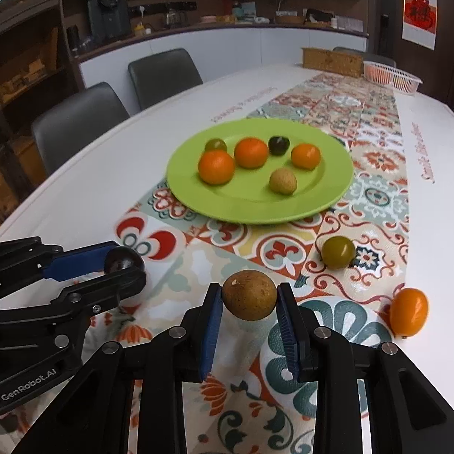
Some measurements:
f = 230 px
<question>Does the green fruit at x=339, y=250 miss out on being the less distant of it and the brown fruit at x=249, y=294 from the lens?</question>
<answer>Yes.</answer>
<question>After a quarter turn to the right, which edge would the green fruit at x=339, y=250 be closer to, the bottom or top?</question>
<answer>Bottom.</answer>
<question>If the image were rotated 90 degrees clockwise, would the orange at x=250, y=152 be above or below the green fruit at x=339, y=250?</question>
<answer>Above.</answer>
